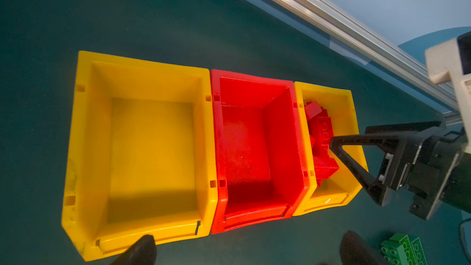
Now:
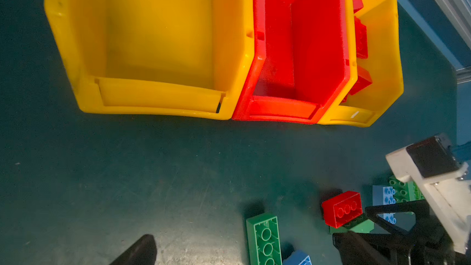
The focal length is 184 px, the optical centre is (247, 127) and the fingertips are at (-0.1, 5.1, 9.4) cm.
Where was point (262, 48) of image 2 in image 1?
[223, 193]
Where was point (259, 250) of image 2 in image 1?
out of view
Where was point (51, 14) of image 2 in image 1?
[65, 226]
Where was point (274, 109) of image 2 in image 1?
[247, 218]
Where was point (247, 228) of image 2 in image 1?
out of view
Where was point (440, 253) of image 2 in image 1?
out of view
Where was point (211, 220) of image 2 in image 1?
out of view
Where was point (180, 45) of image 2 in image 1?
[168, 172]
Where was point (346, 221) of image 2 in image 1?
out of view
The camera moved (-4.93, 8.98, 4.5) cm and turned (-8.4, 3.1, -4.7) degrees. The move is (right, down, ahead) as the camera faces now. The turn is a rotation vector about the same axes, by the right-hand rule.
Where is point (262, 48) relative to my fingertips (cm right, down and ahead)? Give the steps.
In image 1: (223, 193)
Lens distortion: small, but non-square pixels can throw off triangulation
Depth ≈ 14.5 cm
Right of the camera ≈ 1.1 cm
Down from the camera ≈ -5.8 cm
From the fingertips = (right, down, depth) − fingertips = (1.1, -5.8, 14.5) − (-0.1, 5.1, 9.4) = (1.2, -10.9, 5.1) cm
Between the fingers? no
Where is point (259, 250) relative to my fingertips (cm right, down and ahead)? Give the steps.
In image 1: out of view, so can't triangulate
Depth ≈ 20.7 cm
Right of the camera ≈ 1.3 cm
Down from the camera ≈ 12.9 cm
From the fingertips = (right, down, depth) − fingertips = (1.3, 12.9, 20.7) − (-0.1, 5.1, 9.4) = (1.4, 7.8, 11.3) cm
Between the fingers? no
